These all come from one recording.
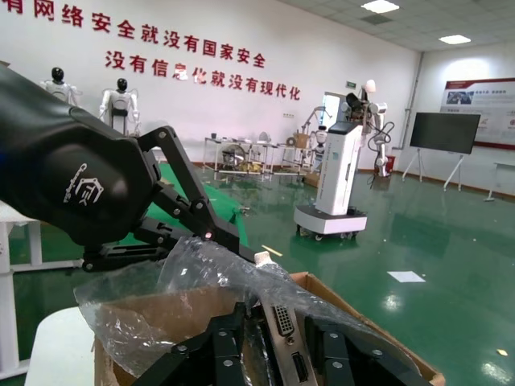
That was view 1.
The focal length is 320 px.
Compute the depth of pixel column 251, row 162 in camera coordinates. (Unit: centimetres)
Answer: I'd estimate 618 cm.
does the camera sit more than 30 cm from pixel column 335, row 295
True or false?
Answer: true
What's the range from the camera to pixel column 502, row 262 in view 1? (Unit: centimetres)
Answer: 335 cm.
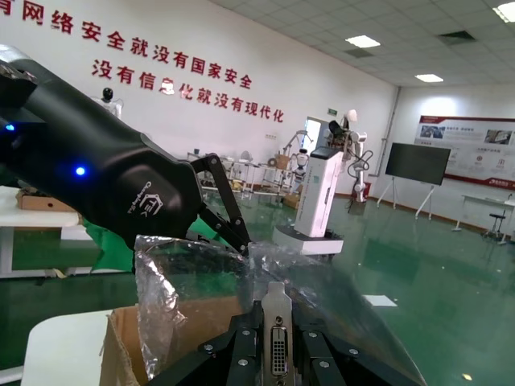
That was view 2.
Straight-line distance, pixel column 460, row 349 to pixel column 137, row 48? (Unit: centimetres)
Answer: Estimated: 617 cm.
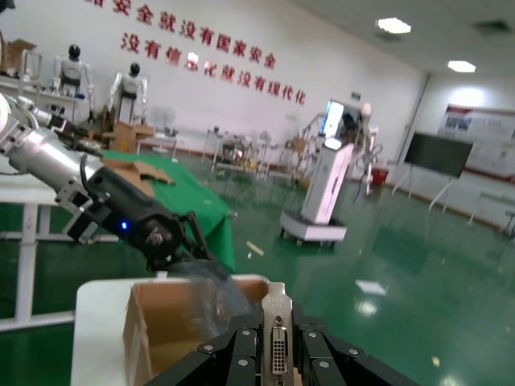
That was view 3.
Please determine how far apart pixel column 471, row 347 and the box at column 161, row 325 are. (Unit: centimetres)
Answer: 270 cm
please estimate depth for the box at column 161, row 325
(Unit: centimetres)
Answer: Roughly 70 cm from the viewpoint.
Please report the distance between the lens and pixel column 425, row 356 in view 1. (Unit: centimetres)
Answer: Looks like 171 cm.
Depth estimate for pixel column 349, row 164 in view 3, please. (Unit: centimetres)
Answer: It's about 357 cm away.
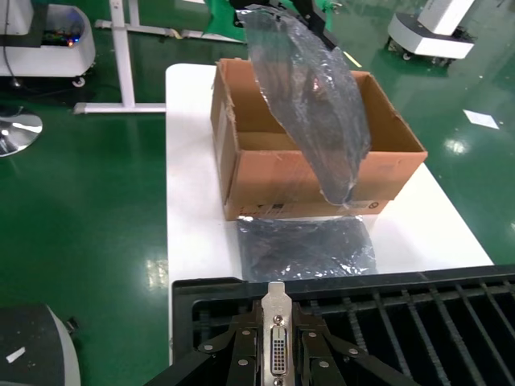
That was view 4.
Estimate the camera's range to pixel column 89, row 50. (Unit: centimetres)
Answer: Its depth is about 171 cm.
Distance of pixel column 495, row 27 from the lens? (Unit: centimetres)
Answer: 442 cm, roughly.
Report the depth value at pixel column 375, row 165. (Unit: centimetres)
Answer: Somewhere near 50 cm.
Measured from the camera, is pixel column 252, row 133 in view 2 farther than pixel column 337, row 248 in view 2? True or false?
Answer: true
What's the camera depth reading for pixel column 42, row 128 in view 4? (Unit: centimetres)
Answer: It's 153 cm away.
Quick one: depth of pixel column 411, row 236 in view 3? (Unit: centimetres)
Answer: Roughly 517 cm.
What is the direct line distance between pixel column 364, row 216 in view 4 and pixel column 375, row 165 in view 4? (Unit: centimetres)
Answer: Just about 15 cm.
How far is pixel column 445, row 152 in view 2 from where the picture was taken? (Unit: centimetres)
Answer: The depth is 719 cm.
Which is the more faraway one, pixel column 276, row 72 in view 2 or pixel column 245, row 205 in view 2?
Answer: Pixel column 276, row 72 in view 2 is more distant.
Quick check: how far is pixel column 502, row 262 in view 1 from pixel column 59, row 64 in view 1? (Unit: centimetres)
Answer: About 681 cm, straight-line.
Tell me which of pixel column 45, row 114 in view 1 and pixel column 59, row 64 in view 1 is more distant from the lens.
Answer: Pixel column 59, row 64 in view 1, I'd say.
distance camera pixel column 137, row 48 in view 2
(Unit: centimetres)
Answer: Depth: 558 cm.
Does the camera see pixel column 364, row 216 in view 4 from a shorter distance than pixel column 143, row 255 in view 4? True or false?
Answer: true
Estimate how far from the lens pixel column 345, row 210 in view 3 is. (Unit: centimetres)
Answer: The depth is 580 cm.
